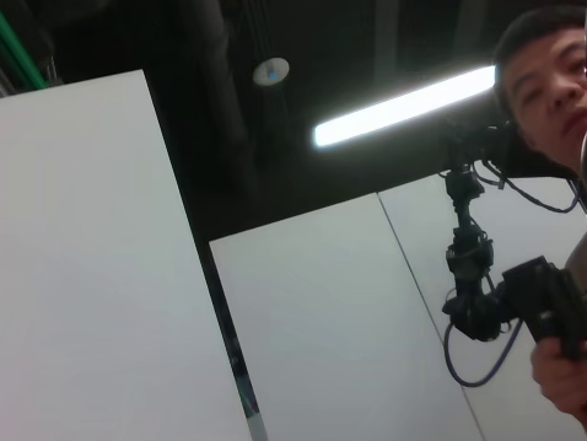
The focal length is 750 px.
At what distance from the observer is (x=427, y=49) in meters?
4.431

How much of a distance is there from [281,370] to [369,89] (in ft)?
11.142

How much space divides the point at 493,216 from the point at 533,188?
10.6 cm

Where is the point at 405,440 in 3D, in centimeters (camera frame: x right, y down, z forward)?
(21.7, 42.7, 146.8)

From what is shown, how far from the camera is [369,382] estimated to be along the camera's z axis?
1520 mm

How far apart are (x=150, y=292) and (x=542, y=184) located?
102.9cm

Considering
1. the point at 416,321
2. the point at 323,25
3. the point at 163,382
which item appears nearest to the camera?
the point at 163,382

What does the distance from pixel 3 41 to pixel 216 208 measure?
9.233 ft

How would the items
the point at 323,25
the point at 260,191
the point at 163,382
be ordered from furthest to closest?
the point at 260,191 → the point at 323,25 → the point at 163,382

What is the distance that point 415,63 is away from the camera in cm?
453.2

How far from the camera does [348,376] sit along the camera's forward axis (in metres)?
1.526

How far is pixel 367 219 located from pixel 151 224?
80.7 centimetres

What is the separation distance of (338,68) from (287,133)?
73.9 cm

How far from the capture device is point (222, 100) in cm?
389.8

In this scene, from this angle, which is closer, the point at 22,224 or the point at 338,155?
the point at 22,224

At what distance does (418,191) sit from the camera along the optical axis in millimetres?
1729

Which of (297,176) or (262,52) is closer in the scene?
(262,52)

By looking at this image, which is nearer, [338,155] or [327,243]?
[327,243]

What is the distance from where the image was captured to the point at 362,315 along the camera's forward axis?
158.9cm

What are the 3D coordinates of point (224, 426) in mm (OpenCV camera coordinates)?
(-80, 239, 863)

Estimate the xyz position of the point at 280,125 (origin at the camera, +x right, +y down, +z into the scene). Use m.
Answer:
(-0.085, -0.621, 4.893)

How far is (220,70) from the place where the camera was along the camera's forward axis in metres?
3.611

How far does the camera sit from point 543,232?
1668 mm
